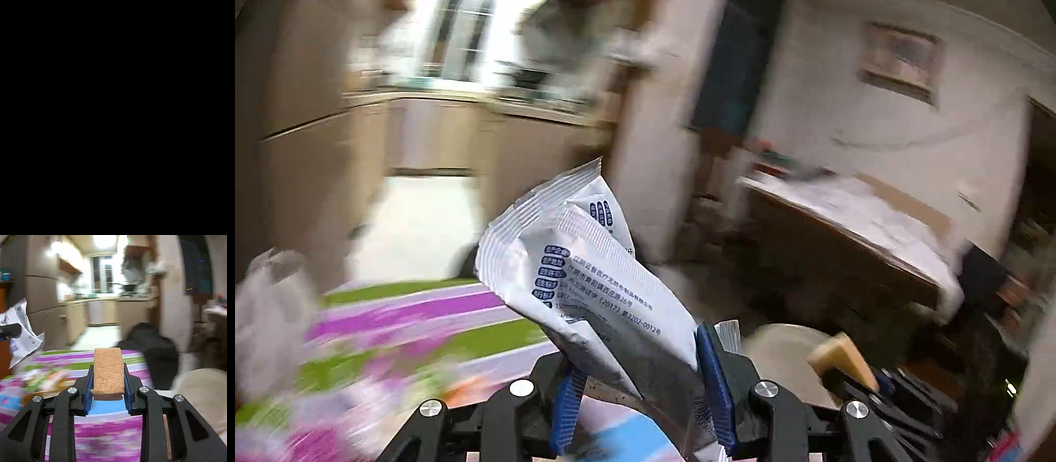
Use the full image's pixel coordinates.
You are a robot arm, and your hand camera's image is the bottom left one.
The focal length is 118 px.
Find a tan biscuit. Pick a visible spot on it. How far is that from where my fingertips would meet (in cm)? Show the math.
Where the fingertips would meet: pixel (109, 371), depth ≈ 12.9 cm
Tan biscuit: pixel (108, 369), depth ≈ 10.5 cm
Forward = object depth - fingertip depth = 10.5 - 12.9 = -2.4 cm
Right of the fingertips ≈ -0.2 cm
Down from the fingertips ≈ -0.9 cm
Total distance = sqrt(forward^2 + right^2 + down^2) = sqrt((-2.4)^2 + (-0.2)^2 + (-0.9)^2) = 2.6 cm
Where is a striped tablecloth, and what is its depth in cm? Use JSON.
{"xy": [107, 429], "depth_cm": 22.8}
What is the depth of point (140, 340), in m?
1.314
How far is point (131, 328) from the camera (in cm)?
165.5
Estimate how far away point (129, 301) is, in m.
1.645
